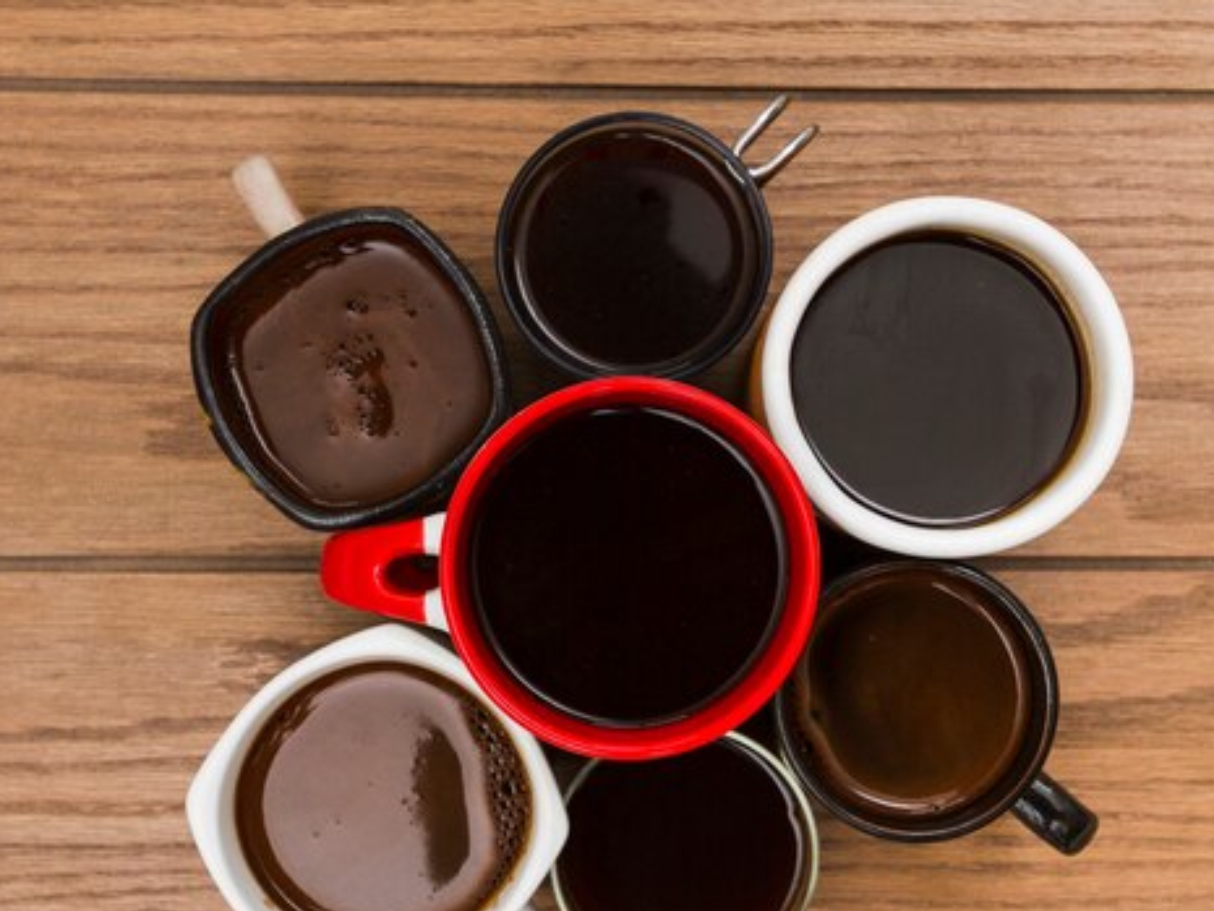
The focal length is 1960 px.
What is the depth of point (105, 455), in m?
0.506
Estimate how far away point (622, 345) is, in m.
0.475
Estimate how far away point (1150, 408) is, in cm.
51.2
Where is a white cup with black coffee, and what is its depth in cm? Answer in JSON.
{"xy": [946, 377], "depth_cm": 46.4}
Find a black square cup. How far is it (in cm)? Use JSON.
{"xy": [241, 421], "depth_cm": 47.6}
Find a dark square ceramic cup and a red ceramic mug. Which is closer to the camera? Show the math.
Dark square ceramic cup: pixel (351, 369), depth ≈ 48.0 cm
Red ceramic mug: pixel (458, 614), depth ≈ 43.1 cm
Comparison: 43.1 < 48.0
Closer: red ceramic mug
